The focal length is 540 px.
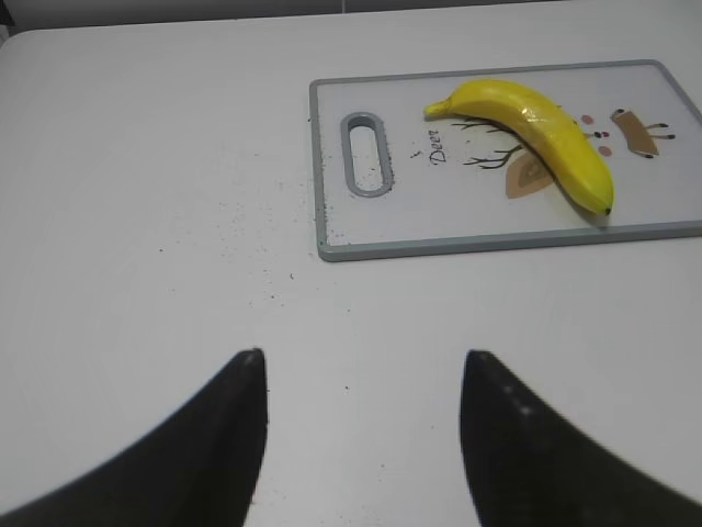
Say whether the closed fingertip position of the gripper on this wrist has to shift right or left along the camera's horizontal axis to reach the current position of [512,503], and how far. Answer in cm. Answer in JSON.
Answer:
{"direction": "right", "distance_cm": 2.3}

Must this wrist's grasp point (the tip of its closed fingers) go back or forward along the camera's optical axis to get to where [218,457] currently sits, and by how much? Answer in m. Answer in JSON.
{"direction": "back", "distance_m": 0.036}

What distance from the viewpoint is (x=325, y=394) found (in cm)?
34.7

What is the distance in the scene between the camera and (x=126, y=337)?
1.244ft

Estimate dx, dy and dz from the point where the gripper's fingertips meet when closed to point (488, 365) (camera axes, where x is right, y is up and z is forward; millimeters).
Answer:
(25, 9, -10)

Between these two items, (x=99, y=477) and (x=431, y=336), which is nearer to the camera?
(x=99, y=477)

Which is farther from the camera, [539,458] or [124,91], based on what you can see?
[124,91]

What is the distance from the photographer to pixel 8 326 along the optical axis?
1.272ft

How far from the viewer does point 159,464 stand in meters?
0.074

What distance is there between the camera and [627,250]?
408 mm

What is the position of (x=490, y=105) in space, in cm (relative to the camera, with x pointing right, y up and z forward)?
(12.1, 12.6, 47.7)

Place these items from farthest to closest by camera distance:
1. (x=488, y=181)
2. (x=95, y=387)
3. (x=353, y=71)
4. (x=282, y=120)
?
1. (x=353, y=71)
2. (x=282, y=120)
3. (x=488, y=181)
4. (x=95, y=387)

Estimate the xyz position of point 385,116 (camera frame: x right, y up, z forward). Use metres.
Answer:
(0.030, 0.125, 0.513)

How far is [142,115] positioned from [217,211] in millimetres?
164

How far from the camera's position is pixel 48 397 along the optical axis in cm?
35.3

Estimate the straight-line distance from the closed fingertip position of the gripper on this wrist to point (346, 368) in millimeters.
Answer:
242

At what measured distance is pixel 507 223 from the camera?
0.424m

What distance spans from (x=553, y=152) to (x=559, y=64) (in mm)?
165

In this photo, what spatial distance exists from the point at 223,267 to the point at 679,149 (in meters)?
0.398

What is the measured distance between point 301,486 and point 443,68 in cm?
43.1

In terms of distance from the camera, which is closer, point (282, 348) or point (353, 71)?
point (282, 348)

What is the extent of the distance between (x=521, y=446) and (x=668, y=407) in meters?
0.306

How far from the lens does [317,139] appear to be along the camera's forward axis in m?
0.498

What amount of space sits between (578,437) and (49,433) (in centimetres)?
34.9

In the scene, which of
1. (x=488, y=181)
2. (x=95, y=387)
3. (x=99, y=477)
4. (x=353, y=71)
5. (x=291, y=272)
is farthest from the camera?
(x=353, y=71)

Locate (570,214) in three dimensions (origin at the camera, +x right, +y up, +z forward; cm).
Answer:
(17.1, 2.7, 42.6)

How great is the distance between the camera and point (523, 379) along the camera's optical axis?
1.141 feet
